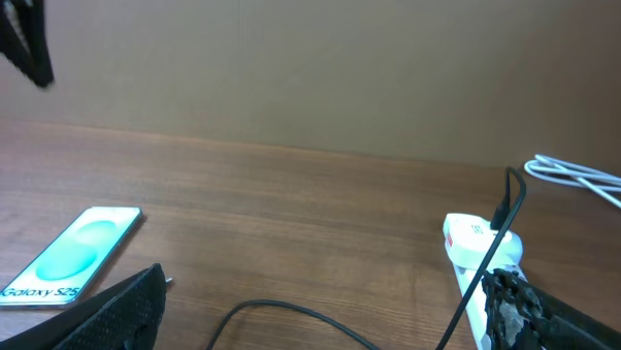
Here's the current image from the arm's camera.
the phone at pixel (48, 284) left/right of gripper: Left.
fingertips to the phone at pixel (48, 284) along approach axis: 15.6 centimetres.
